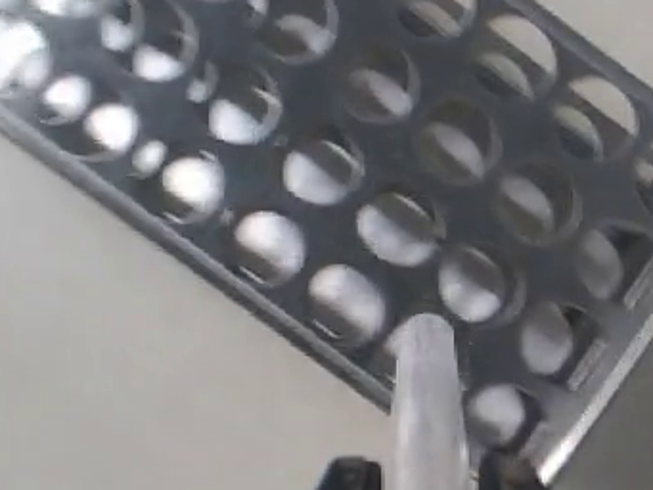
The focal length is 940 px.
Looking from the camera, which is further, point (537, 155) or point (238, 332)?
point (238, 332)

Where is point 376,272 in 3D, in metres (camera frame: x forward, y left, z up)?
(0.241, -0.013, -0.007)

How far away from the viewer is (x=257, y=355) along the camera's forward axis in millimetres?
327

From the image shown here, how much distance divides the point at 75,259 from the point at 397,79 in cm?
14.2

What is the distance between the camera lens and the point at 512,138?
241 millimetres

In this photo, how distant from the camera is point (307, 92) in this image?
0.25 meters

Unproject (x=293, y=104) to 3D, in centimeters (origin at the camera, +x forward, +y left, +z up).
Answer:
(24.6, 0.8, 3.6)

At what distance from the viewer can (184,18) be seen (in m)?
0.25

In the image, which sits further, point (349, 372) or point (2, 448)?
point (2, 448)

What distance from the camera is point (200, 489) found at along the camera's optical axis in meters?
0.33

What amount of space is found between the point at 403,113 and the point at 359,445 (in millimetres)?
130

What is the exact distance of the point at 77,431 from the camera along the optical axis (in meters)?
0.33

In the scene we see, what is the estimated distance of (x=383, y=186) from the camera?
243mm

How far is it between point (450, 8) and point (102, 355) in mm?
169

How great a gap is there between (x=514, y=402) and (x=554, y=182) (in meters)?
0.06

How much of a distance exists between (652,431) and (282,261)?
157 millimetres

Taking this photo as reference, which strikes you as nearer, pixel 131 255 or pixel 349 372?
pixel 349 372

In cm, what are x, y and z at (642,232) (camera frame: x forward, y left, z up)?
(23.7, -8.1, 0.3)

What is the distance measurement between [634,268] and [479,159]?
4.9cm

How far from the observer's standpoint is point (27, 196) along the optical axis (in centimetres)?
33.4

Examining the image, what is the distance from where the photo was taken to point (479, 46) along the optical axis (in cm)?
24.2
